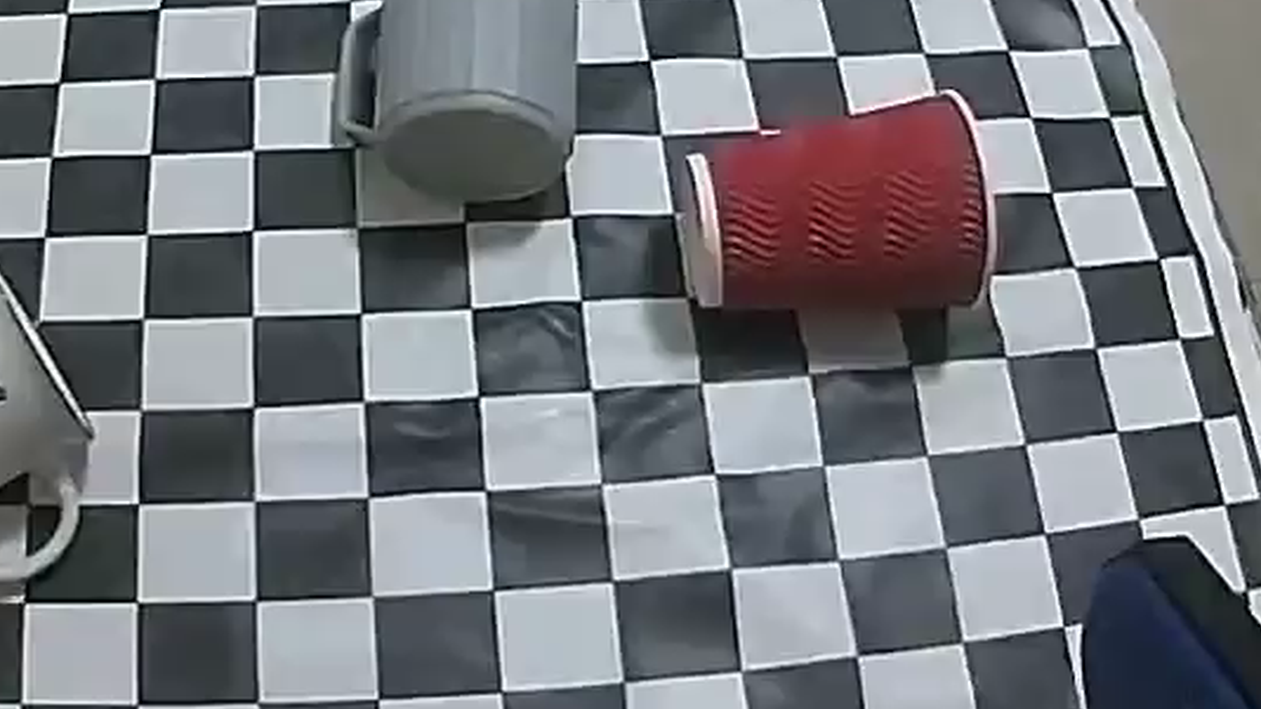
[request] For someone facing the lens head-on, which arm, left or right, would have to reach across their body to touch the red paper cup?
[reply] right
[request] Camera's view: is rightward or leftward the way to push the red paper cup so it ends up touching the grey mug?
[reply] leftward
[request] Rotating the picture 90 degrees counterclockwise, which would sit farther right, the grey mug or the red paper cup?
[reply] the red paper cup
